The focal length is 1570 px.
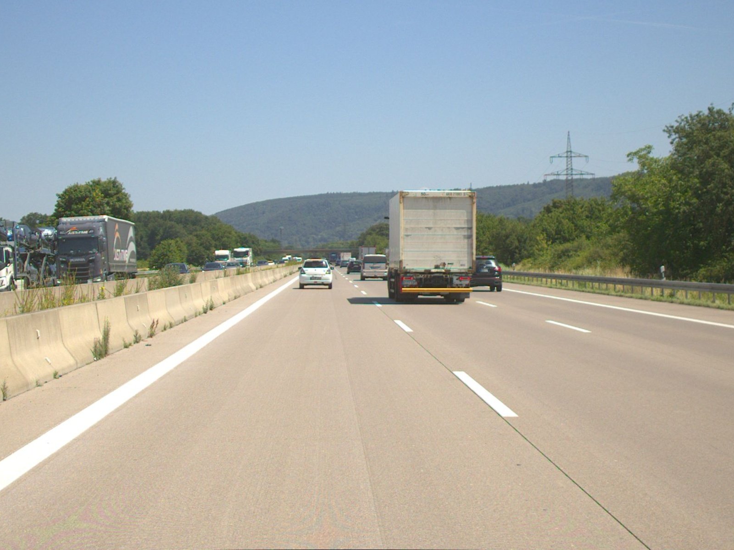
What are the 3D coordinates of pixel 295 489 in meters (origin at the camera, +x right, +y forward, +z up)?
(-0.47, 10.39, -1.41)

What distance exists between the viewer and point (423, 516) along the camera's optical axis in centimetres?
929

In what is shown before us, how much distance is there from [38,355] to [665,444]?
8503 millimetres

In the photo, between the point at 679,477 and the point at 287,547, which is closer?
the point at 287,547

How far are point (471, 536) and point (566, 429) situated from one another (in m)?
5.66

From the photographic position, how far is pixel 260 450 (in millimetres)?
12523

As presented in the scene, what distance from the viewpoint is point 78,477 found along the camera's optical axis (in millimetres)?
10822

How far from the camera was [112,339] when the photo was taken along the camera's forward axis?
24.4 meters

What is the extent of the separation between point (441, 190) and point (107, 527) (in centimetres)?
4314

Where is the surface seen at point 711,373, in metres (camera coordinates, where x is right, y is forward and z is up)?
(4.69, 21.48, -1.33)

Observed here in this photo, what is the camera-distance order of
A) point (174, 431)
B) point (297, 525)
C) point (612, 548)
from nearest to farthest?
point (612, 548) < point (297, 525) < point (174, 431)

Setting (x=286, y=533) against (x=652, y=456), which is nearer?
(x=286, y=533)

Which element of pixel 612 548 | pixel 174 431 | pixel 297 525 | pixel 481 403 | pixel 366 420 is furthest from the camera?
pixel 481 403

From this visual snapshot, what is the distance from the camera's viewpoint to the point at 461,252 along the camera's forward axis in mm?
51708

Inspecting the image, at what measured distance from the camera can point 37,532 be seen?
28.5 feet

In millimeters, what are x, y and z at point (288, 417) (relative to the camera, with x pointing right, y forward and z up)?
(-757, 15084, -1360)

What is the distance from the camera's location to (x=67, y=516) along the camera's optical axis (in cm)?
925

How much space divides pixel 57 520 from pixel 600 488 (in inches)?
144

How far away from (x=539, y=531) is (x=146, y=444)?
479 centimetres

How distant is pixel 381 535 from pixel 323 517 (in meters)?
0.63

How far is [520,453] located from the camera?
12.4m

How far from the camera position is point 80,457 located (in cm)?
1213

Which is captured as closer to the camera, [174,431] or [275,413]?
[174,431]
